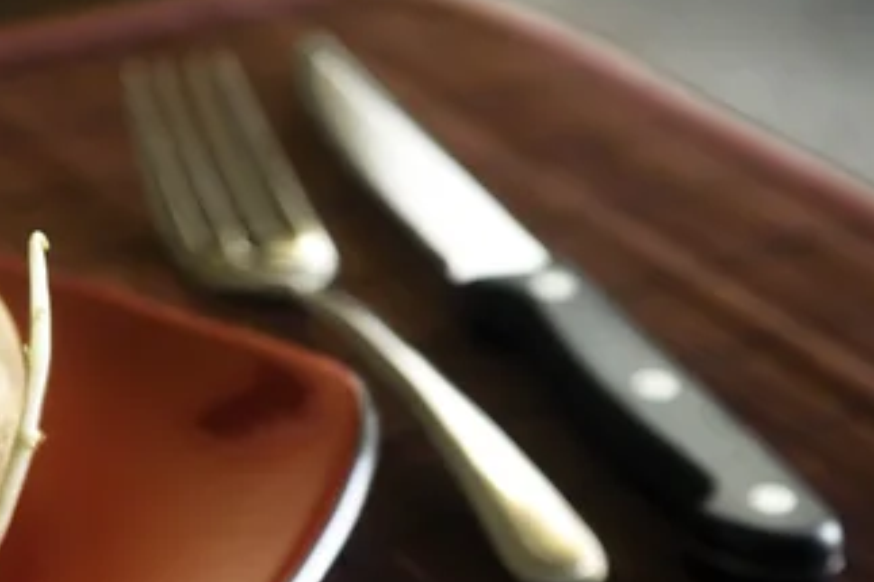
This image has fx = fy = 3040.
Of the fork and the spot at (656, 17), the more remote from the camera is the spot at (656, 17).
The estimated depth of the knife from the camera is 0.661 m.
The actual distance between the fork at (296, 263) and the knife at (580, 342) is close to 0.073 m.
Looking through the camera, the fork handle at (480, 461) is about 0.632 m away.
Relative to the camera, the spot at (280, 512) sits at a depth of 0.596 m.
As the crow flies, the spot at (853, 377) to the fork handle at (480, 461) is 0.103 m.
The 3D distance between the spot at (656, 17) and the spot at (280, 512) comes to 0.339 m.
